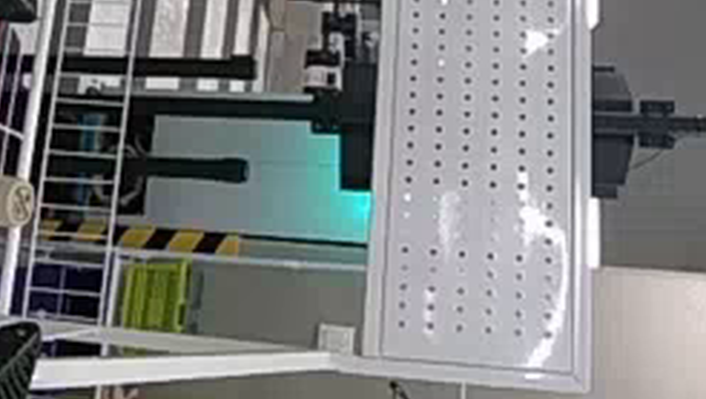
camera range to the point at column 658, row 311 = 2.20 m
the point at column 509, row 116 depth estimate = 0.59 m
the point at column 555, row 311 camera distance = 0.56 m
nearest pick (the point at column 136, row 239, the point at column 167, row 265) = The point at column 167, row 265
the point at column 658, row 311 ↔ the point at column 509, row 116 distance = 1.88 m
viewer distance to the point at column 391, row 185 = 0.58 m
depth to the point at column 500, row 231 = 0.57 m
